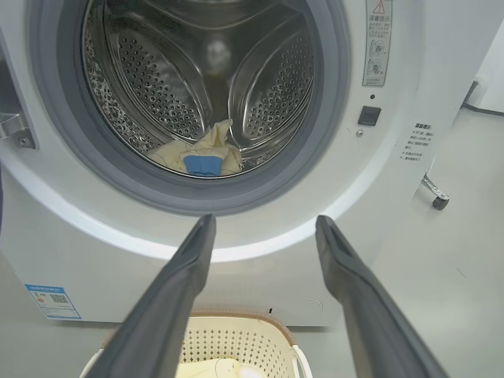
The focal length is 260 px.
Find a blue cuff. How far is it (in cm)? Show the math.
Pixel: (199, 161)
Edge pixels: (185, 165), (221, 166)
Apparent span = sqrt((221 - 185)**2 + (166 - 165)**2) = 36 px
True span ~ 5.9 cm
Distance from the camera = focal length * true span / apparent span = 260 * 5.9 / 36 = 42.6 cm
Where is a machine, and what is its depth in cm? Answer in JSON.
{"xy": [84, 255], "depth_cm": 37.3}
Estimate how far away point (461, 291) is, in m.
0.706
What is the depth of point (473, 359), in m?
0.547
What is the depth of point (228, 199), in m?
0.359
